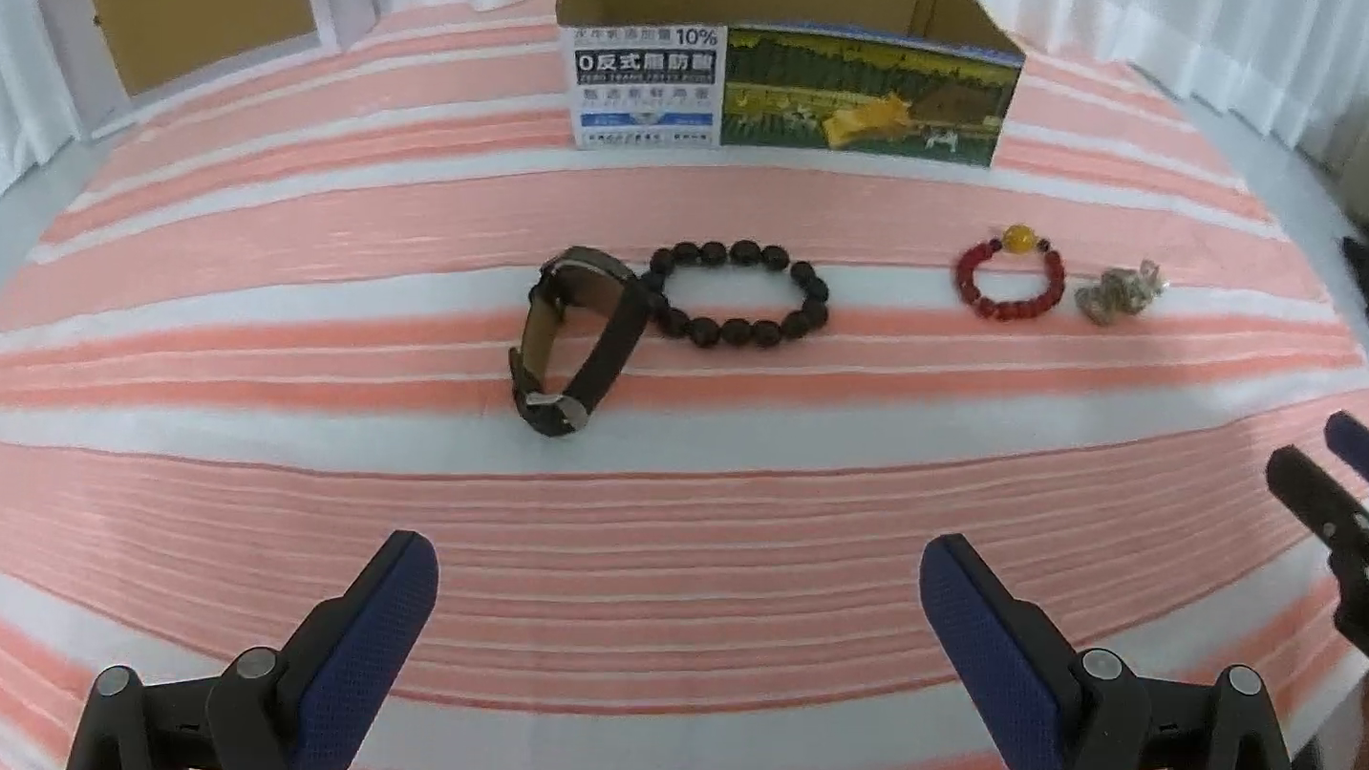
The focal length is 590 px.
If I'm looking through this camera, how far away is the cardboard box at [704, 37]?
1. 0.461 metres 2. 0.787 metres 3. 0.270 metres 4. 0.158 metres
3.
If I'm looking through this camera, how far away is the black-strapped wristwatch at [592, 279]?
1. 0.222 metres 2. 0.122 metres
1.
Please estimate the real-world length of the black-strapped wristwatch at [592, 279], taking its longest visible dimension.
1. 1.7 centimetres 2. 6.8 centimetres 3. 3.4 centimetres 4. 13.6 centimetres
2.
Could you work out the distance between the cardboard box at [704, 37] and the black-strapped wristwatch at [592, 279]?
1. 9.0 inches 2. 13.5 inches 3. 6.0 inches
3.
